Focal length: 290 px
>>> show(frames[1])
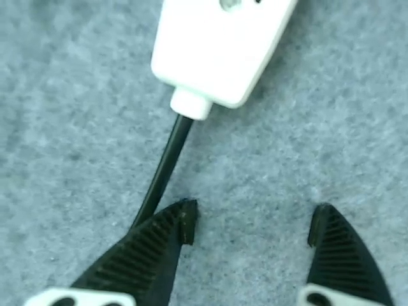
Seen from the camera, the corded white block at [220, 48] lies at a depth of 95 millimeters.
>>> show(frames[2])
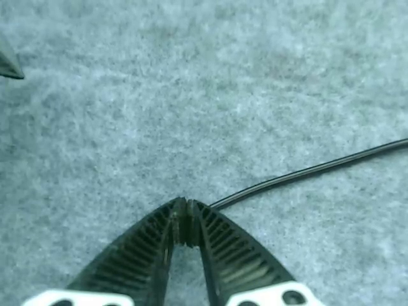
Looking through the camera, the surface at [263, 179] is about 131 millimeters away.
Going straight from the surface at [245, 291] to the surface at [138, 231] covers 42 millimeters.
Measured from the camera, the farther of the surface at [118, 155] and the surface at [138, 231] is the surface at [118, 155].
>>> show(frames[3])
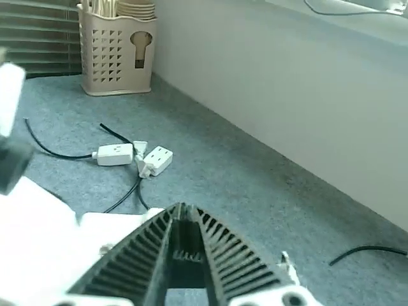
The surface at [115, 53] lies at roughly 730 millimeters from the camera.
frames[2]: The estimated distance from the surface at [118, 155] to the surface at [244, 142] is 57 millimeters.
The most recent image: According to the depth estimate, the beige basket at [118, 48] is 729 millimeters from the camera.
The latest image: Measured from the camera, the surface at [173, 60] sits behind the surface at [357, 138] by 334 millimeters.
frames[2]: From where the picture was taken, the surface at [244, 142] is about 132 millimeters away.
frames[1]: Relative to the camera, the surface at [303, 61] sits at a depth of 125 millimeters.
